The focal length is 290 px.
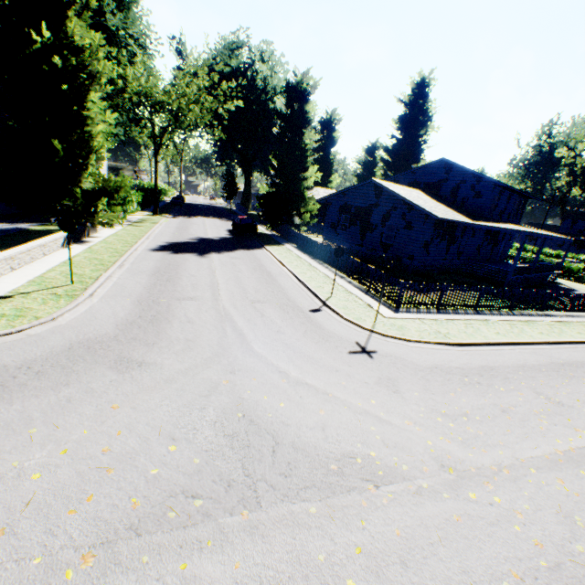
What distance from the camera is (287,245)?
87.8 feet

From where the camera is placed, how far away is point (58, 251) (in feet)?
46.4

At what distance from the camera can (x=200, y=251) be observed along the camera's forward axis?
19219mm

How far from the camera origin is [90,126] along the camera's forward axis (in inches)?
630

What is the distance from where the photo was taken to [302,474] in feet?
15.1

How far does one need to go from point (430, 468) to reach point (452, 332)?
7579 mm

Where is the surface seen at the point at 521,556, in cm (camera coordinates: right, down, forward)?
(308, 355, 393)

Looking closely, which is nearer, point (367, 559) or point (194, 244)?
point (367, 559)

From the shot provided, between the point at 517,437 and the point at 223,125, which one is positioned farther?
the point at 223,125

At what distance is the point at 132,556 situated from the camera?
332cm

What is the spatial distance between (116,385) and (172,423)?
1.67 m

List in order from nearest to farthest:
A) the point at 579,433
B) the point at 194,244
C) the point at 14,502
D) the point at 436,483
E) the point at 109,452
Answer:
1. the point at 14,502
2. the point at 109,452
3. the point at 436,483
4. the point at 579,433
5. the point at 194,244

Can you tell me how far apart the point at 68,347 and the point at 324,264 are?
16083mm

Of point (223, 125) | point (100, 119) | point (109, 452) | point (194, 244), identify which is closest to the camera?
point (109, 452)

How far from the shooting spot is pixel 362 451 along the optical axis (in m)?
5.25

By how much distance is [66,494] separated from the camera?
384cm

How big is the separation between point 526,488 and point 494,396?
3.00 m

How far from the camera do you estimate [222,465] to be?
457 centimetres

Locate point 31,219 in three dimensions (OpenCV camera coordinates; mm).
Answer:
(-18471, -5143, 20703)

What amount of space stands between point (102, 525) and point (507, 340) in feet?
43.8

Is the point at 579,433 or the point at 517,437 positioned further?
the point at 579,433

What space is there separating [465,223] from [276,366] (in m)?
22.1

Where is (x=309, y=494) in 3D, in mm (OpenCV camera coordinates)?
(251, 2988, 4336)
